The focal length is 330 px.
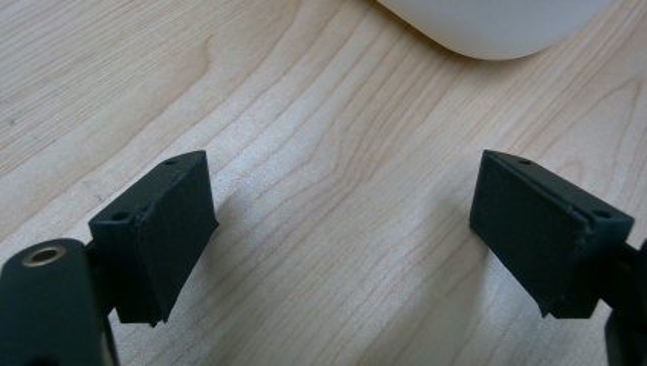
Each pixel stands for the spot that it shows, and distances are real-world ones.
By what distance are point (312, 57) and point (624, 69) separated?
12.4 centimetres

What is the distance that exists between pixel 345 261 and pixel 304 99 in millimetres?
60

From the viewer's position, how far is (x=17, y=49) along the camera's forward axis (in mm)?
128

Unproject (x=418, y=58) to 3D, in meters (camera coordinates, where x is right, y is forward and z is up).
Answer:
(0.037, 0.130, 0.049)

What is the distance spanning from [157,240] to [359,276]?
5.5 cm

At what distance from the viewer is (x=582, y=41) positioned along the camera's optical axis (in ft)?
0.446

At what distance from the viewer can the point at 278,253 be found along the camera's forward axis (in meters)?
0.099

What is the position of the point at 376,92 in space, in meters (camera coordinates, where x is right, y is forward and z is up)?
(0.019, 0.123, 0.034)

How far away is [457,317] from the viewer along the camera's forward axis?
0.303ft

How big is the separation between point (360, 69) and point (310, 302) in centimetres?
8.6

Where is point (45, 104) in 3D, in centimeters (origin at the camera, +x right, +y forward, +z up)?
(-10.0, 11.8, 2.8)

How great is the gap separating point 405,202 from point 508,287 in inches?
1.51

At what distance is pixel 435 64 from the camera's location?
12.9 cm

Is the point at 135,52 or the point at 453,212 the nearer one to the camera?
the point at 453,212

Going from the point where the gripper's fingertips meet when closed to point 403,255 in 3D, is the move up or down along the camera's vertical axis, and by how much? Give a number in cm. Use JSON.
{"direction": "down", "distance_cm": 2.6}

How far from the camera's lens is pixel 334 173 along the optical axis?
0.109 meters

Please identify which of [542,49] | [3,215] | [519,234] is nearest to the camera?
[519,234]

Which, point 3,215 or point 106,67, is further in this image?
point 106,67

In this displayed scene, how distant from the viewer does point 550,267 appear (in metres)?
0.066

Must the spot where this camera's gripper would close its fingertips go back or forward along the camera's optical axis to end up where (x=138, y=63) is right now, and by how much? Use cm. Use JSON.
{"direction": "forward", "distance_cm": 1.9}

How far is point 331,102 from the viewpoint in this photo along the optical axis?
0.121 metres

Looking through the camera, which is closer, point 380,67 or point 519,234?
point 519,234

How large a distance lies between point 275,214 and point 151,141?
0.167 feet

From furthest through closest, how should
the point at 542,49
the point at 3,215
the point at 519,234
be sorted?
the point at 542,49 → the point at 3,215 → the point at 519,234

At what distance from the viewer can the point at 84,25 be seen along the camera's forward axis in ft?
0.439

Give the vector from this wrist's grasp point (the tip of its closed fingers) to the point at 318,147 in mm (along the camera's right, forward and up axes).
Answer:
(-7, 6, 8)

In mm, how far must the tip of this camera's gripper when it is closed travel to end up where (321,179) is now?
6
